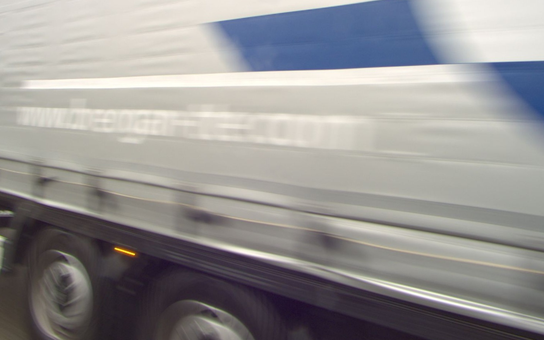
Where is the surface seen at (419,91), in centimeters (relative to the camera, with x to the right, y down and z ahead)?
(53, -27, 142)

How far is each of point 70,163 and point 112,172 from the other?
40 centimetres

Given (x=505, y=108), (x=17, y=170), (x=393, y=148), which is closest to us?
(x=505, y=108)

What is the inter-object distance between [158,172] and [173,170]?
0.08m

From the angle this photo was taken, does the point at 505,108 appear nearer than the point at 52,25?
Yes

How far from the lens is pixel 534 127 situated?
121 cm

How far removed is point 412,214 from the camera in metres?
1.41

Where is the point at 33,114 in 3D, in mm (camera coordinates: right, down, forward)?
(-1739, -391, 2689)

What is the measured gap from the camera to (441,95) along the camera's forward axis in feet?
4.53

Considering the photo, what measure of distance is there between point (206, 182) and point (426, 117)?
39.1 inches

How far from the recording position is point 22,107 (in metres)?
2.68

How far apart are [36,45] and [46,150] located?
81cm

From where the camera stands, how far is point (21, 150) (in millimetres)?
2721

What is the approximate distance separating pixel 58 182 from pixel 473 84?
2.41 m

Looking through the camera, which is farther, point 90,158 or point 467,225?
point 90,158

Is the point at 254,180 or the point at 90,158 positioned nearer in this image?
the point at 254,180

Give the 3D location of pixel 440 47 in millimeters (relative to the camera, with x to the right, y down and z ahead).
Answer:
(582, -408, 1374)

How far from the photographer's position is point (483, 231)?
1.36 m

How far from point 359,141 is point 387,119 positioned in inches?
5.7

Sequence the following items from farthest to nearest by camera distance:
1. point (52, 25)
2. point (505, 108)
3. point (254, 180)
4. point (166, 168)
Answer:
point (52, 25) > point (166, 168) > point (254, 180) > point (505, 108)

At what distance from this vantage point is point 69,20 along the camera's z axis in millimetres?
2578

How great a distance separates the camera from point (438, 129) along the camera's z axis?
1380mm

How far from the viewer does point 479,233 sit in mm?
1374
